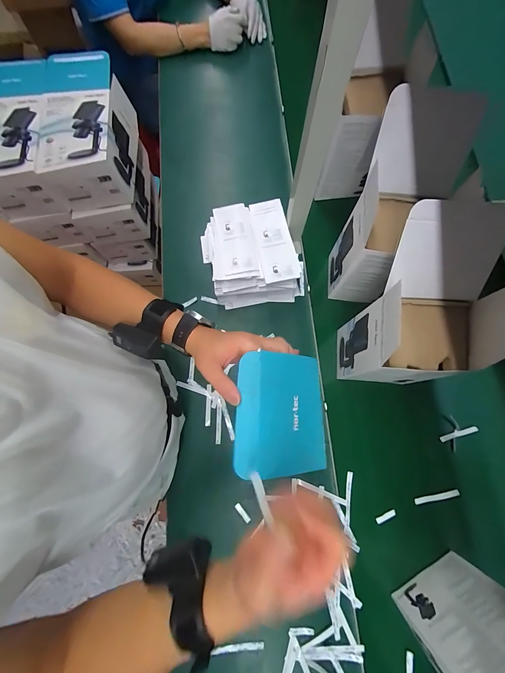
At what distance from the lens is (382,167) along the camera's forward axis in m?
0.479

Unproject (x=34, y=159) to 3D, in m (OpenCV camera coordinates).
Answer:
(-0.449, -0.364, 0.592)

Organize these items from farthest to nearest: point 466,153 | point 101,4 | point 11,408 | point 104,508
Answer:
point 101,4
point 466,153
point 104,508
point 11,408

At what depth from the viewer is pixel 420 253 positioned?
45.1 cm

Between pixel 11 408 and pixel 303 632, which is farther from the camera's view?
pixel 303 632

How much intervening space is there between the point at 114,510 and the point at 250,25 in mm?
1283

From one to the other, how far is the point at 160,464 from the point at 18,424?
27.6 cm

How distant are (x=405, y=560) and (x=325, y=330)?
1.763 feet

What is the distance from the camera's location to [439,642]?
431mm

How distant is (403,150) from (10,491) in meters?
0.640

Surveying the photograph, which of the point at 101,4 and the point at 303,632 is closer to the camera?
the point at 303,632

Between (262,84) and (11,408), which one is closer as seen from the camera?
(11,408)

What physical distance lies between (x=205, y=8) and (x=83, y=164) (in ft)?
2.644

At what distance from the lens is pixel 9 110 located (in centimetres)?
64.6

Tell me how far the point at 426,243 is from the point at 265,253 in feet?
1.019

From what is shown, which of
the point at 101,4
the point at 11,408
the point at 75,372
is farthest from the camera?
the point at 101,4

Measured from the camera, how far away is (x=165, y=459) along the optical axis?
1.589 feet

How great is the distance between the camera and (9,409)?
0.759ft

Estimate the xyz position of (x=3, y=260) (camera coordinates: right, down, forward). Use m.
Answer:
(-0.241, -0.073, 0.279)

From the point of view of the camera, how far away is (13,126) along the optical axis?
2.057 ft

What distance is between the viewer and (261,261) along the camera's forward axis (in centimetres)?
62.5

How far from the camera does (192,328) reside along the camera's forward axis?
39.3 cm

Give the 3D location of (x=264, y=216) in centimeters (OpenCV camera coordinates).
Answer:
(2.7, -27.6, 66.2)
